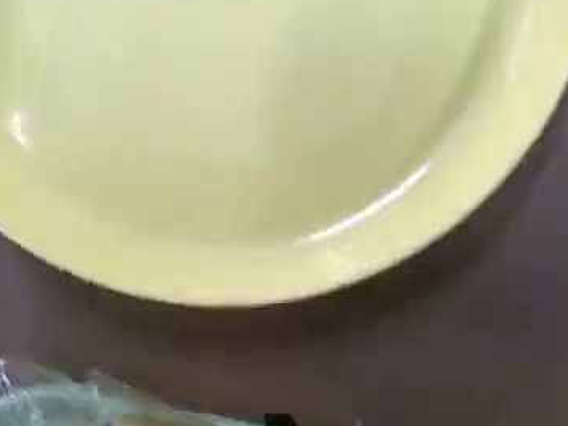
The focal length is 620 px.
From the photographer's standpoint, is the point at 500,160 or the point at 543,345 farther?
the point at 543,345

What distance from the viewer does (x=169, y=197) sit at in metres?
0.17

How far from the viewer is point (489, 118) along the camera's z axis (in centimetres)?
17.1

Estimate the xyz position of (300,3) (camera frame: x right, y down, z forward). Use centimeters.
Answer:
(0.4, -5.6, 17.0)

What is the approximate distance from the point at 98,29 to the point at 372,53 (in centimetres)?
7.5

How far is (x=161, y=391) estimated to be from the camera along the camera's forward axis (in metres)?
0.18

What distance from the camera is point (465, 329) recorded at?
18.8 cm

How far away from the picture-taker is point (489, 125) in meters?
0.17

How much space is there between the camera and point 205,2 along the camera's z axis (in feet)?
0.55

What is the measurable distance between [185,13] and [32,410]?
0.398ft

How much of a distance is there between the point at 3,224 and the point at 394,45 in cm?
11.4

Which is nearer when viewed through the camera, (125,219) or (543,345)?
(125,219)

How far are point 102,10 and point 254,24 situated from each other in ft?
0.14

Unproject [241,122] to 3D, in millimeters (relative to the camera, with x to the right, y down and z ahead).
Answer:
(-12, -25, 172)

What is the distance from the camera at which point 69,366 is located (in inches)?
7.00

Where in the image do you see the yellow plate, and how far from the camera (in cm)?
[211, 61], 17.0 cm

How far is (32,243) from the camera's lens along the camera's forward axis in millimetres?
156
